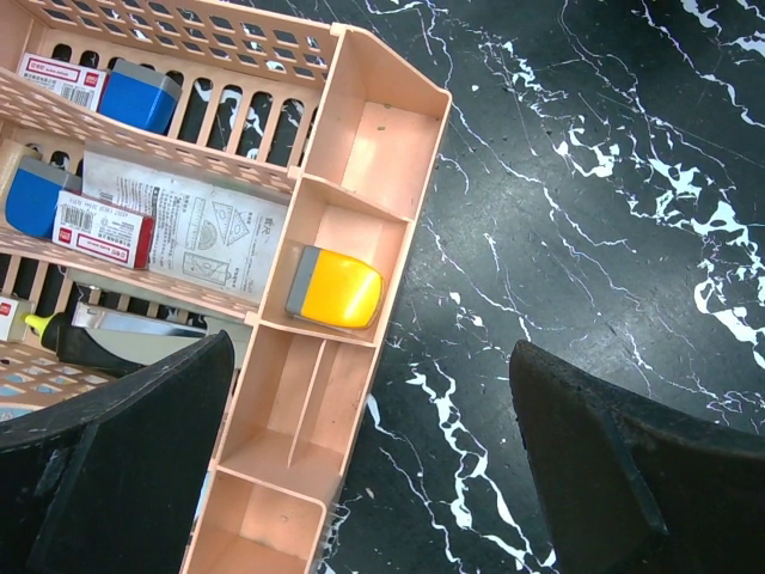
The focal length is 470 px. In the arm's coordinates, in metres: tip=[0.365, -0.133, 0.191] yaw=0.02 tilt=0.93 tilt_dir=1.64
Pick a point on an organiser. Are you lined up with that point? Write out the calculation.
Organiser: pixel (352, 166)
Going straight down, the gripper lands at: (391, 333)
Gap right in the image ~ -0.028 m
Gap up in the image ~ 0.117 m
Image right, in the arm's axes = (cos(yaw), sin(yaw)) = (cos(0.02), sin(0.02)) = (1.000, 0.020)
Image up, in the arm's axes = (-sin(yaw), cos(yaw)) = (-0.020, 1.000)
Move = gap right * image right + gap up * image up = -0.028 * (1.000, 0.020) + 0.117 * (-0.020, 1.000) = (-0.030, 0.116) m
Target = tip + move = (0.365, -0.133) + (-0.030, 0.116) = (0.335, -0.017) m
Length of the move = sqrt((-0.030)**2 + 0.116**2) = 0.120 m
Lined up (within 0.02 m)? 0.120 >= 0.02, so no
